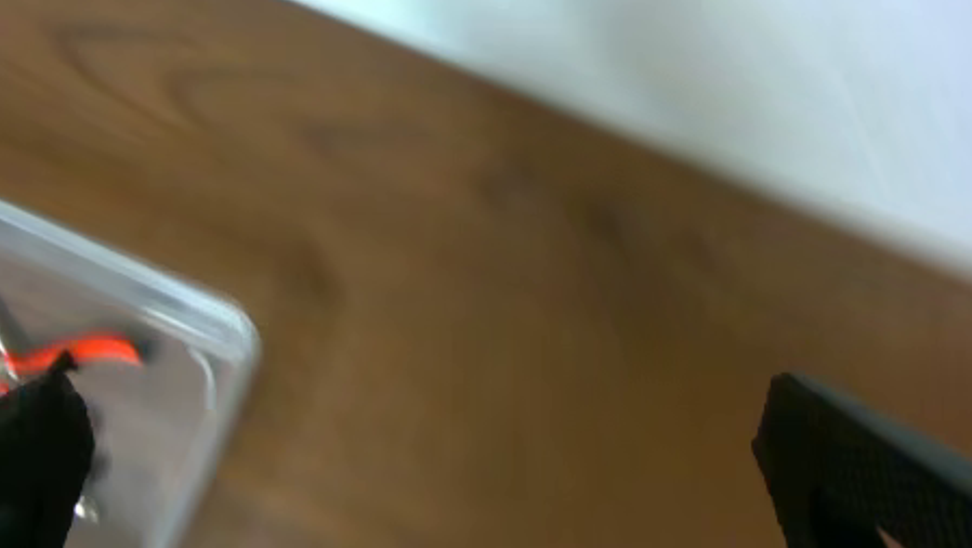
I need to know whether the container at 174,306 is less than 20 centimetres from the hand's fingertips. Nope.
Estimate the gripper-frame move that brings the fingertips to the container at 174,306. Left by 16.1 centimetres, then down by 19.9 centimetres, then forward by 30.8 centimetres.
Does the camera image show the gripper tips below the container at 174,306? Yep.
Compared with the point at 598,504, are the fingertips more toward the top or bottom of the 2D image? Top.
